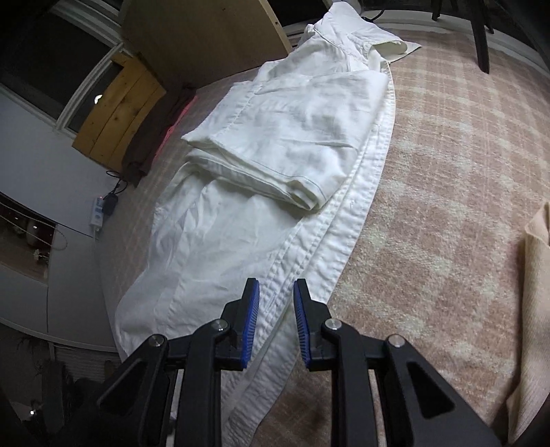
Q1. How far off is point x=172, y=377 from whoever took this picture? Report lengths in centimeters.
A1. ~6.0 cm

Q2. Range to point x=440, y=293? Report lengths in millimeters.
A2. ~103 mm

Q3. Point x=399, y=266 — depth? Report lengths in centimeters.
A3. ~12.6 cm

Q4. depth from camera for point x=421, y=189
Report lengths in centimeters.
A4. ~13.3 cm

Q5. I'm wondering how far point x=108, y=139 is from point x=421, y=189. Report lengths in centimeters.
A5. ~85.1 cm

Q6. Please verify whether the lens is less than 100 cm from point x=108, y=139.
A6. yep

